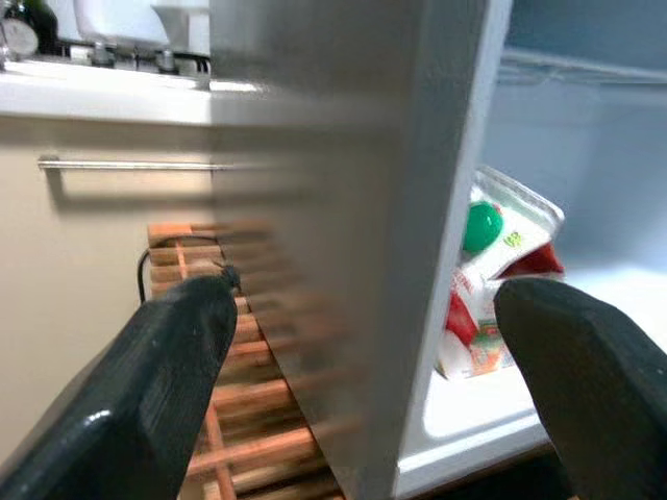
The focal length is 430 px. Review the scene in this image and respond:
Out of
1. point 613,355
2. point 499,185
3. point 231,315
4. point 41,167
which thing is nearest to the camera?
point 613,355

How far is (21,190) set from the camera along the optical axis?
0.459m

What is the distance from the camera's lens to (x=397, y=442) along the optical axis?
7.94 inches

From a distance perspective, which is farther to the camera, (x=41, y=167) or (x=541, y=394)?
(x=41, y=167)

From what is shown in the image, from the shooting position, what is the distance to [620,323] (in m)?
0.069

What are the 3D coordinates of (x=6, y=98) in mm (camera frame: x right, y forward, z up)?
(-333, 420, 150)

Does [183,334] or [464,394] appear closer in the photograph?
[183,334]

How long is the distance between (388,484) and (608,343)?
0.591 feet

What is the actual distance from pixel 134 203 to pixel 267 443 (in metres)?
0.382

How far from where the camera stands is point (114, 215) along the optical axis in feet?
1.668

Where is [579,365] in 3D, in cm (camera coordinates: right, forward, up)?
(4.1, 7.1, -2.0)

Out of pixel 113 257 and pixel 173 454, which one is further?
pixel 113 257

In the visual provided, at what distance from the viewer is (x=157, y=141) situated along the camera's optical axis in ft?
1.637

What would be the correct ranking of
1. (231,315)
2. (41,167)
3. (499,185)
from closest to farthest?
1. (231,315)
2. (499,185)
3. (41,167)

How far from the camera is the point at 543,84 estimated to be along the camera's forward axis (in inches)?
15.75

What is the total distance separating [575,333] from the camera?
0.072m

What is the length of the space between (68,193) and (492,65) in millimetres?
494

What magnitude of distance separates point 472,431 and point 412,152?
16.4 cm

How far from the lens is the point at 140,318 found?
2.80 inches

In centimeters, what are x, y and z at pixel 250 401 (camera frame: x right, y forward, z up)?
(-5.7, 27.6, -10.2)

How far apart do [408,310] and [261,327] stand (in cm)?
19.3

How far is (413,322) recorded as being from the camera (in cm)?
17.4

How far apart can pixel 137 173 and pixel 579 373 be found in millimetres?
527
